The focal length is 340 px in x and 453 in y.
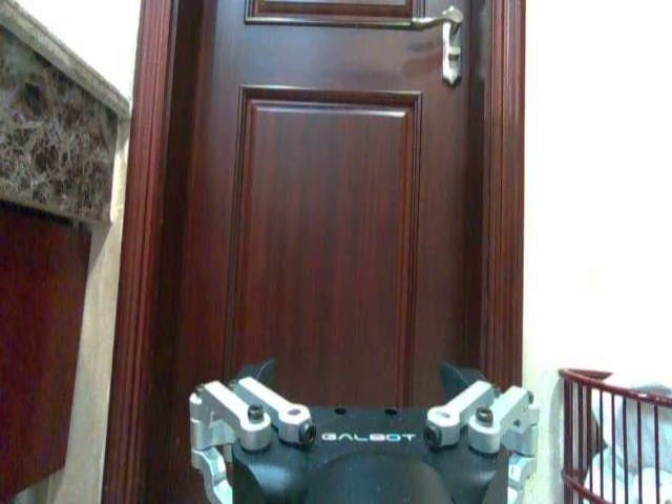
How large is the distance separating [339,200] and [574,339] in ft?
1.739

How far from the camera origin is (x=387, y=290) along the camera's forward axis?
0.789 meters

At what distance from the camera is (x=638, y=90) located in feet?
2.283

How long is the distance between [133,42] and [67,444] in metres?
0.647

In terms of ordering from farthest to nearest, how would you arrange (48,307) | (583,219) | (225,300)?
(225,300), (583,219), (48,307)

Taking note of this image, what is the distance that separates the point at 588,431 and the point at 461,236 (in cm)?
36.0

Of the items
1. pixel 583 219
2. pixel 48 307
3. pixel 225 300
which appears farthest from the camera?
pixel 225 300

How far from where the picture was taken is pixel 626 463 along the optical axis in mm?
509

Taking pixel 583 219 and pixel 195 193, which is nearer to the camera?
pixel 583 219

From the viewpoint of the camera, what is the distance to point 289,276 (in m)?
0.801

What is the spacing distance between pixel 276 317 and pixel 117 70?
527 mm

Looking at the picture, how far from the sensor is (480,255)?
2.305ft

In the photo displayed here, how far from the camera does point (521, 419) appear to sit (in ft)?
0.493

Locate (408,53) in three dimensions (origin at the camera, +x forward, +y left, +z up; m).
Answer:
(0.824, -0.162, 0.367)

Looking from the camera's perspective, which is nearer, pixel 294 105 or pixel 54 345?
pixel 54 345

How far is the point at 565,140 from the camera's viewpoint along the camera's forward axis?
2.276 feet

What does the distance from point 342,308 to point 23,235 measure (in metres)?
0.591

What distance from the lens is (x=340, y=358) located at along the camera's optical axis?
0.785 meters

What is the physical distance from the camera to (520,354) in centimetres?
65.2

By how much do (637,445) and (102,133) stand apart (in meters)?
1.005

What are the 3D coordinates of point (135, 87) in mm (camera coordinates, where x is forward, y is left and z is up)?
(721, 439, 268)

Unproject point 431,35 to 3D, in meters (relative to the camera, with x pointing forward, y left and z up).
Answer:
(0.826, -0.216, 0.401)
